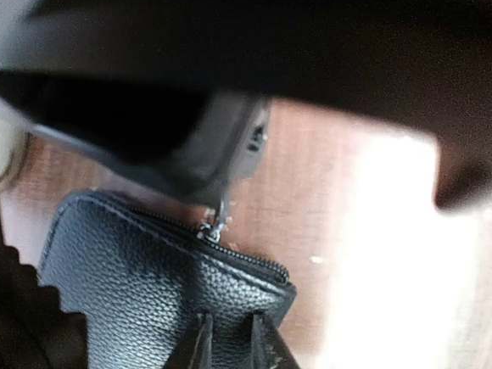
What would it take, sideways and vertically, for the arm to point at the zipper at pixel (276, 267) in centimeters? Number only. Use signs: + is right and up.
[+1.8, +0.7]
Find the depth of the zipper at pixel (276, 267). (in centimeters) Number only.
11.0
